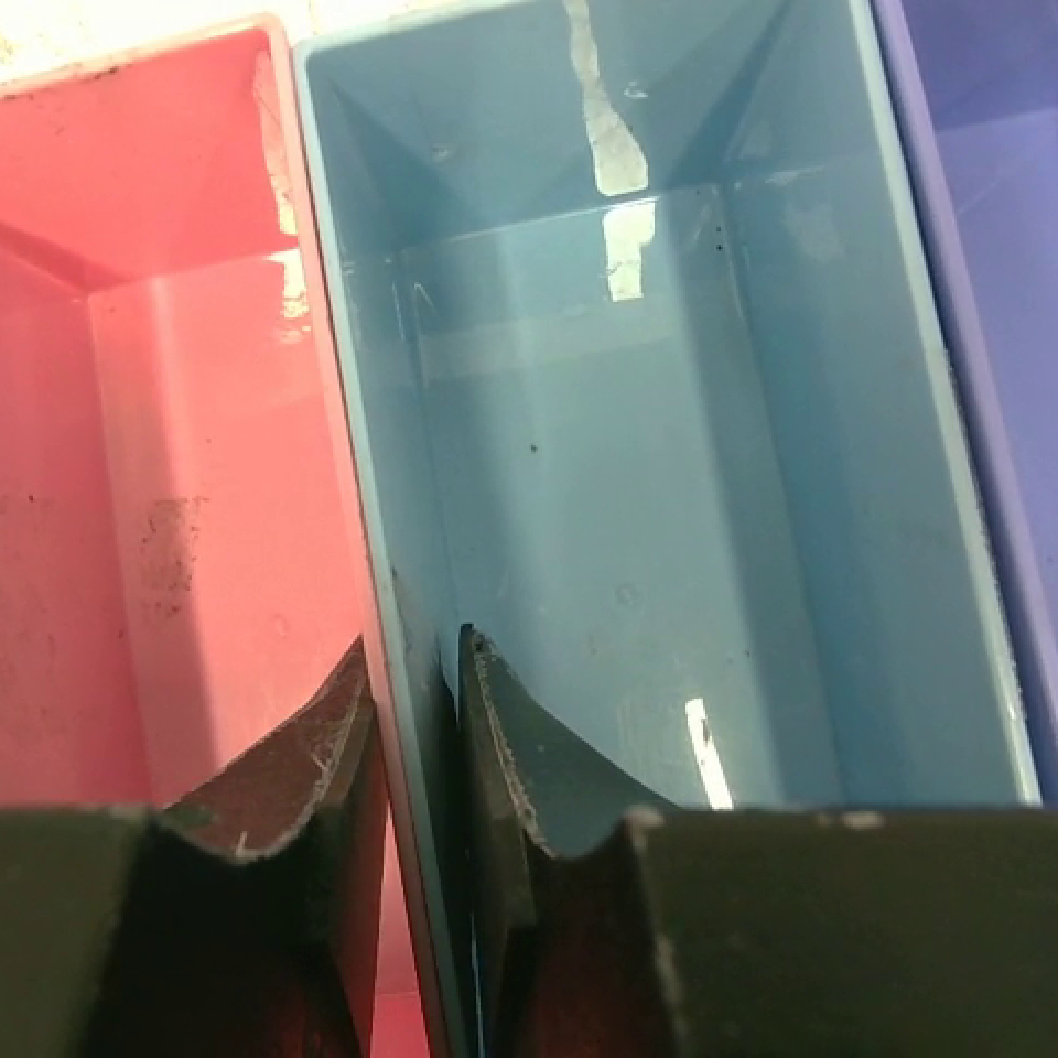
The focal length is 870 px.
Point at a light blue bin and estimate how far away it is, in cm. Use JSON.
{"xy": [655, 430], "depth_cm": 17.4}
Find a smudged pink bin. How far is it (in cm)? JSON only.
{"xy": [109, 523], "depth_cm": 18.1}
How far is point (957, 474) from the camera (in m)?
0.11
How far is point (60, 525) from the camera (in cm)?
16.9
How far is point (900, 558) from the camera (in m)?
0.13
